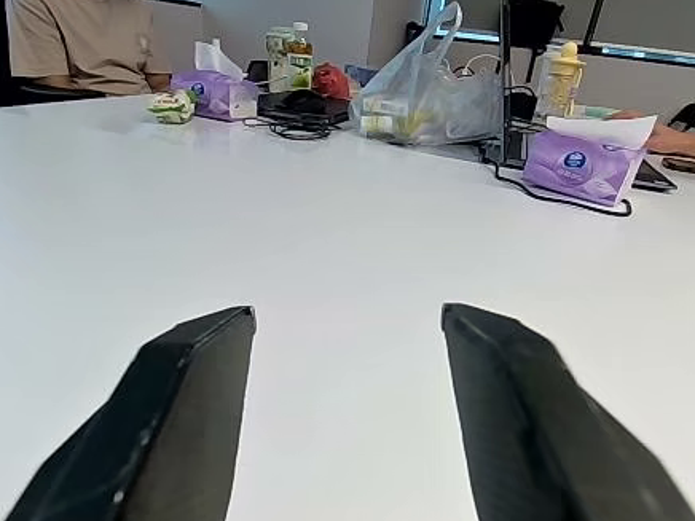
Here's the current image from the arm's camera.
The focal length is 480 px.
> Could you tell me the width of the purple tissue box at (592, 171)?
72mm.
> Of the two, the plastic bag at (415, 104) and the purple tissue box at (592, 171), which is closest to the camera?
The purple tissue box.
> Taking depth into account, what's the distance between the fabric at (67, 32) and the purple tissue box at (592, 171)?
1355mm.
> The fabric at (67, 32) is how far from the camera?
1275mm.
